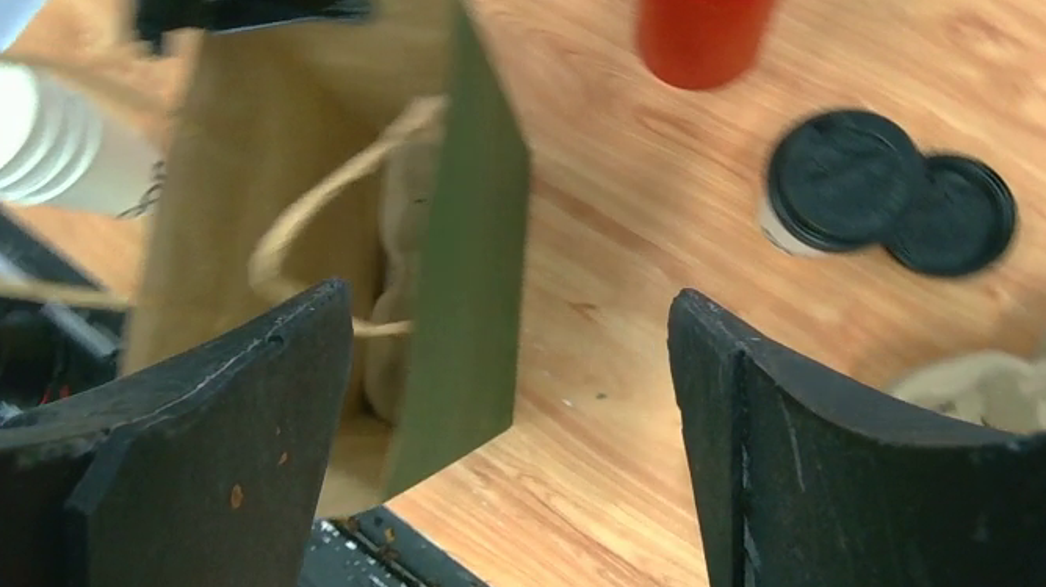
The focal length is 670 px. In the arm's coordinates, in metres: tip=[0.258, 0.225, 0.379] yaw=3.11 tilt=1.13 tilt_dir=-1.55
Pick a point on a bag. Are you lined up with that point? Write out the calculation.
Bag: at (323, 102)
Where the gripper would land if it went straight down: (587, 358)
Offset right in the picture ~ -0.140 m
Offset up in the picture ~ 0.139 m
Picture right, in the arm's axes = (cos(yaw), sin(yaw)) = (cos(3.11), sin(3.11)) = (-1.000, 0.032)
Picture up, in the arm's axes = (-sin(yaw), cos(yaw)) = (-0.032, -1.000)
Move = offset right * picture right + offset up * picture up = -0.140 * (-1.000, 0.032) + 0.139 * (-0.032, -1.000) = (0.136, -0.143) m
New position = tip + move = (0.258, 0.225) + (0.136, -0.143) = (0.394, 0.082) m
Distance to move = sqrt(0.136**2 + (-0.143)**2) = 0.197 m
Lined up (within 0.02 m)? 0.197 >= 0.02, so no
